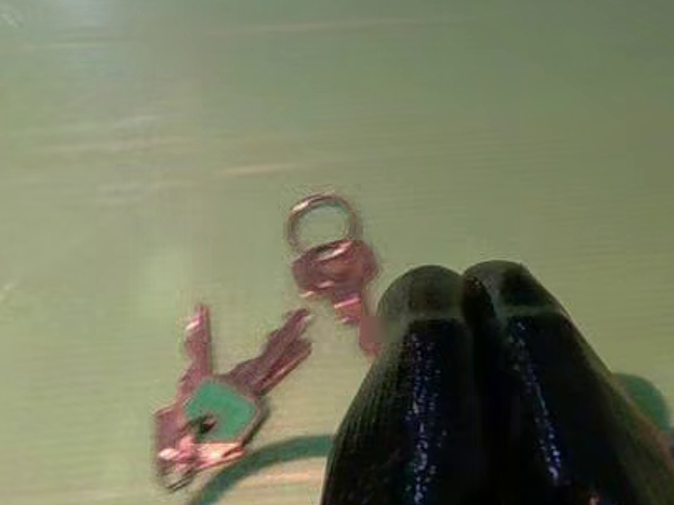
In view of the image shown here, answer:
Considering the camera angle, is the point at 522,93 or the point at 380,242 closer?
the point at 380,242

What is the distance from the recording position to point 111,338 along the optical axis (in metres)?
0.20

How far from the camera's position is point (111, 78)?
0.27m

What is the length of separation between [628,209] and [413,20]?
12.0 cm

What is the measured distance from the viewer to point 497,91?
0.24 m

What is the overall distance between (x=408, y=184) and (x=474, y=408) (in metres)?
0.16

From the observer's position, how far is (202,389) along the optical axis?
0.630ft

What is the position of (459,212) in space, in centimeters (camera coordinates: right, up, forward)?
(4.0, 1.3, 21.6)

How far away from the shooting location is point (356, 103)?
0.25m

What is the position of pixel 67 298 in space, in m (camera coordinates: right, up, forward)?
(-0.082, -0.014, 0.215)

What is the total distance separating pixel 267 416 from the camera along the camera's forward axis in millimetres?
187

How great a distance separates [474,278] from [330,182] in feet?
0.45

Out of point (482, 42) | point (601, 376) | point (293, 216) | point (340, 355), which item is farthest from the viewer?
point (482, 42)

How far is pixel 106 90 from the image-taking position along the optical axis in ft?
0.87

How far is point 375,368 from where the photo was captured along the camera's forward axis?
0.254 ft

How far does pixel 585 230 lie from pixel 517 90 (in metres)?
0.07

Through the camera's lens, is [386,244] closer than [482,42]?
Yes

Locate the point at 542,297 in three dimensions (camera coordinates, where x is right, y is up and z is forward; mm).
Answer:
(27, -6, 84)

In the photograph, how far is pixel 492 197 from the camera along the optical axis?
0.22 m

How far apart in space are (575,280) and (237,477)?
0.367 ft

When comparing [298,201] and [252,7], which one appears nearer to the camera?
[298,201]

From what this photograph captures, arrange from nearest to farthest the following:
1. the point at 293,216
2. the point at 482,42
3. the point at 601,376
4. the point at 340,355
the point at 601,376
the point at 340,355
the point at 293,216
the point at 482,42
